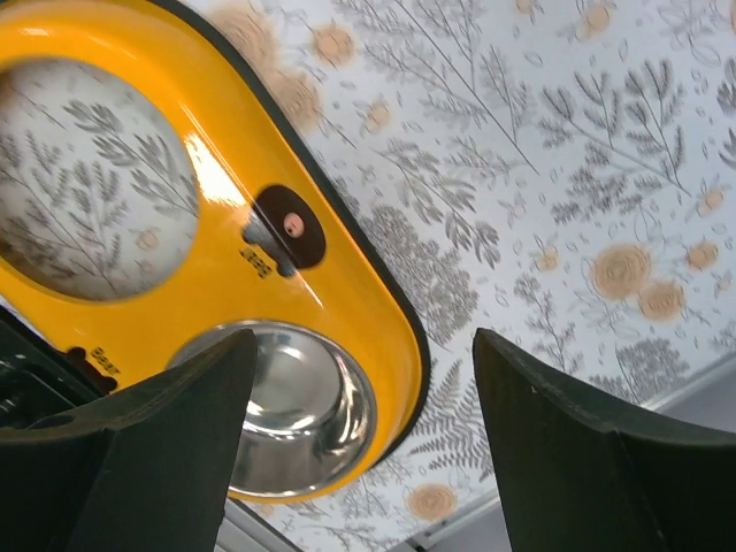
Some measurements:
Input: Give the depth of the yellow stand seen at (173, 247) relative to the camera. Give it in centimeters.
Output: It's about 29.2 cm away.
Input: The yellow stand seen at (173, 247) is how far from the point at (622, 109)? Give it in centimeters.
Output: About 29.1 cm, straight-line.
Input: What's the depth to the steel bowl seen at (292, 408)? Give it in centimeters.
Output: Close to 33.8 cm.
Input: Taking depth into account, what's the distance between the steel bowl seen at (292, 408) and the point at (44, 252)? Give it in centimeters.
Output: Best guess: 19.8 cm.
Input: If I'm looking through this camera, how far away is the point at (513, 177)? Give it in centimeters.
Output: 28.0 cm, roughly.
Input: camera to the point at (490, 246) distance pls
Give it in centimeters.
Output: 29.6 cm.
Input: how far the point at (243, 478) from the point at (513, 177)
Give it in centimeters.
Output: I'd say 27.2 cm.
